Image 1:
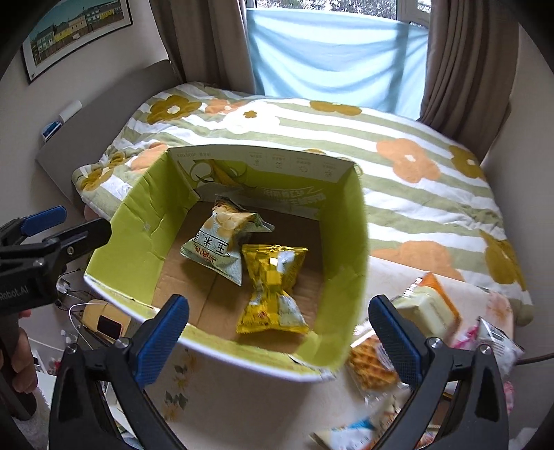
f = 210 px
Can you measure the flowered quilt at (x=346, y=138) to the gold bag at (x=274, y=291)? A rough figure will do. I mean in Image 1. About 74 centimeters
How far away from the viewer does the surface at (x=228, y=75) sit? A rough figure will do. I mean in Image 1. About 104 centimeters
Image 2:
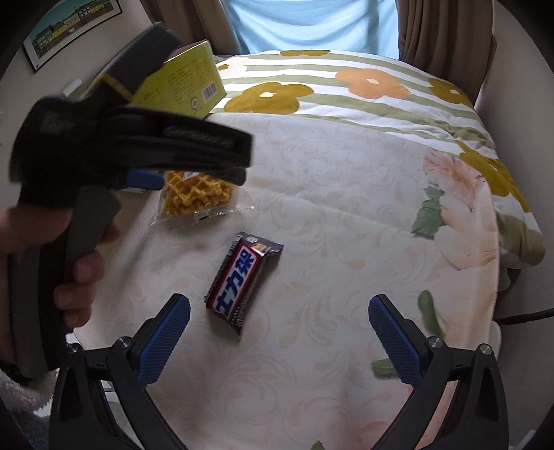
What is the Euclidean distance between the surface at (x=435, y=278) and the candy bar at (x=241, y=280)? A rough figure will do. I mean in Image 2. About 16 centimeters
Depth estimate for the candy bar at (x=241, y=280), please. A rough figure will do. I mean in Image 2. About 15 centimeters
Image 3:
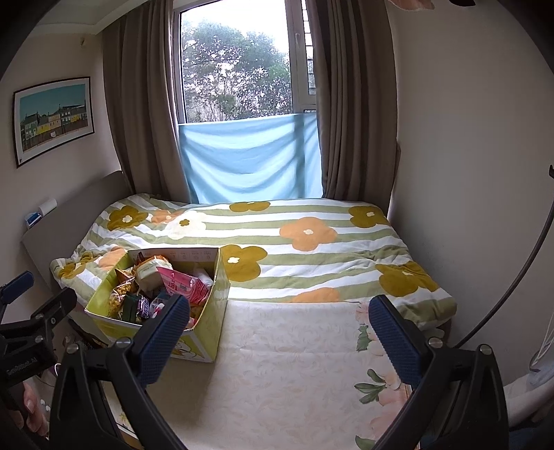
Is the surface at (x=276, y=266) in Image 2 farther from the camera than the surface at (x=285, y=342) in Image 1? No
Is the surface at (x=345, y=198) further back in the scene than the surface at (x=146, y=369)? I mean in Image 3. Yes
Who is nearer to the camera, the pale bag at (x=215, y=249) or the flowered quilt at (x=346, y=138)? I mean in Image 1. The pale bag
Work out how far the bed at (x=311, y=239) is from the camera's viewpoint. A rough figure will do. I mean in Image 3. About 103 centimeters
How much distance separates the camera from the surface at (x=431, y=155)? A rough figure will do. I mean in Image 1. About 69 centimeters
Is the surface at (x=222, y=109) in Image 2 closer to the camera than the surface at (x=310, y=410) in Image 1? No
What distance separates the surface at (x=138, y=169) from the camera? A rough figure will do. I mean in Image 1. About 65 centimeters
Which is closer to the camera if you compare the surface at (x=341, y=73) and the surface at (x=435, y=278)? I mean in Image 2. The surface at (x=435, y=278)
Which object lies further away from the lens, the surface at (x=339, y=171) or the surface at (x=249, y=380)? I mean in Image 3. The surface at (x=339, y=171)
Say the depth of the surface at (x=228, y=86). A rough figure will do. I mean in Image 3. About 122 centimeters
